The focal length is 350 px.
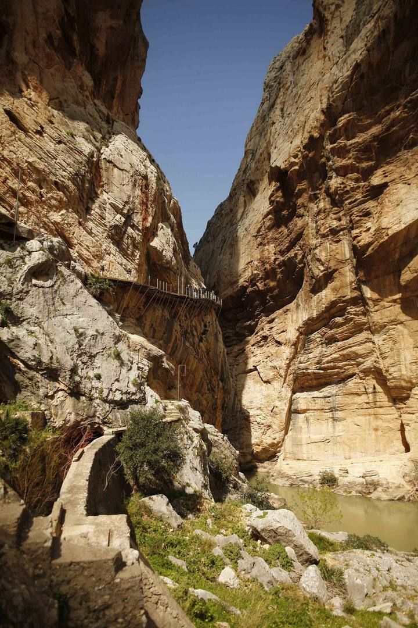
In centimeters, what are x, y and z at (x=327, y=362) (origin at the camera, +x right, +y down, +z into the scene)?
(876, 359, 2631)

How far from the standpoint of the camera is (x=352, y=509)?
1955 cm

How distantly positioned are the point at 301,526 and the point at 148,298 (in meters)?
14.1

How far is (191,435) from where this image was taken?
48.1 ft

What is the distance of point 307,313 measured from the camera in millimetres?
28328

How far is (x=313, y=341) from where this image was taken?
1093 inches

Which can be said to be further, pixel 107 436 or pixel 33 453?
pixel 107 436

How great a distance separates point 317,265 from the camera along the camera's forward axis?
27688mm

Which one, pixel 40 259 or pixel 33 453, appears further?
pixel 40 259

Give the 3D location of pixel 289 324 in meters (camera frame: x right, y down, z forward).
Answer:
(6.93, 0.88, 30.59)

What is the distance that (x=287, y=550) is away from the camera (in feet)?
30.2

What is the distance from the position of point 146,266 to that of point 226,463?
483 inches

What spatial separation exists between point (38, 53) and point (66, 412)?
1894cm

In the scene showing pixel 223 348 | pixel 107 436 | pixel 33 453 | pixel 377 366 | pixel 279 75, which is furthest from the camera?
pixel 279 75

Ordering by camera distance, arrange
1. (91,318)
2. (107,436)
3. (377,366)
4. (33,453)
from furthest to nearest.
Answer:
(377,366) > (91,318) > (107,436) > (33,453)

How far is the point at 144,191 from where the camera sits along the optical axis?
22.2m

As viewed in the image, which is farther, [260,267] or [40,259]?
[260,267]

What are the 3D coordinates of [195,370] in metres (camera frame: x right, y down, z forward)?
(-0.90, 3.84, 24.34)

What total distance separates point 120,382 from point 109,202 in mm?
11392

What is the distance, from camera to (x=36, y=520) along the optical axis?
483 cm

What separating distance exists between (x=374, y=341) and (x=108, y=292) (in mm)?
18000

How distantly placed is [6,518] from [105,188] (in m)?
19.0

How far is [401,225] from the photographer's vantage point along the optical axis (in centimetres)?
2264
